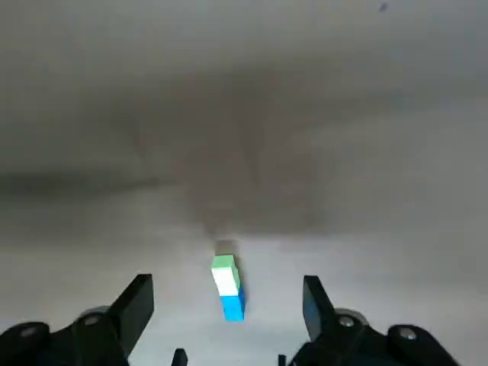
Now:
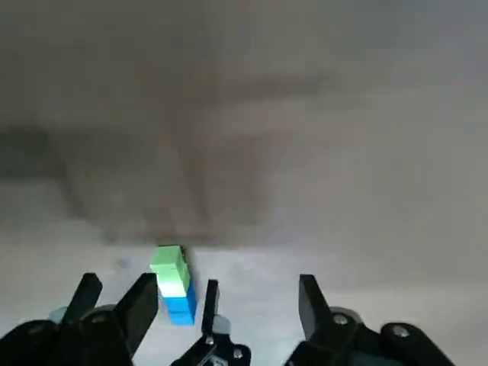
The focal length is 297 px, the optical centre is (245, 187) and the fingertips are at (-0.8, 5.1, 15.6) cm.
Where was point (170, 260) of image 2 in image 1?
[226, 264]
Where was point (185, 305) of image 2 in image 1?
[237, 302]
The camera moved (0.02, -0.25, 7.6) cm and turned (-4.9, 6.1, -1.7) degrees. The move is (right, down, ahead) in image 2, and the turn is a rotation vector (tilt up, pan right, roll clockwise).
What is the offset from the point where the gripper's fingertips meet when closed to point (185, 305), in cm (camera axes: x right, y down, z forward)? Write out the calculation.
Same point in image 1: (237, 302)
Lens distortion: small
With the camera's turn undone = (237, 302) rotated by (4.9, -6.1, 1.7) degrees = (203, 274)
Parallax in y = 274 - 305 = -31 px
Pixels from centre = 274 - 187 = 87 px
Depth = (focal length * move down - pixels from centre * move ahead) / parallax = (297 * (-0.25) - 87 * 7.6) / (-31) = (-74.25 - 661.2) / (-31) = -735.45 / (-31) = 23.7 cm
Right of the camera = (x - centre x) * depth / focal length = (185 - 245) * 23.7 / 297 = -4.8 cm
Down from the camera = (y - centre y) * depth / focal length = (305 - 187) * 23.7 / 297 = 9.4 cm
Offset = (right, down, depth) - fingertips = (-4.8, 9.4, 23.7) - (-0.8, 5.1, 15.6) = (-4.0, 4.3, 8.1) cm
Is that point where the fingertips would close? no
